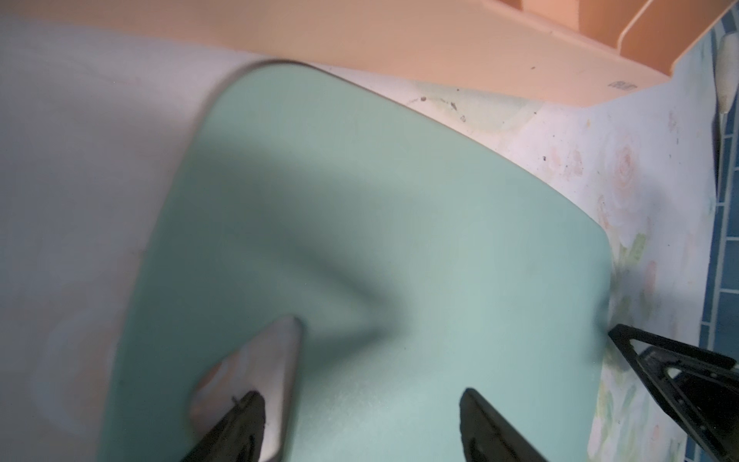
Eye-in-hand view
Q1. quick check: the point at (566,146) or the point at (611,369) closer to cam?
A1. point at (566,146)

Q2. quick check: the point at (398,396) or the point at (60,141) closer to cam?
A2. point at (60,141)

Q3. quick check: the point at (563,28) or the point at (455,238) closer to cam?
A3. point at (563,28)

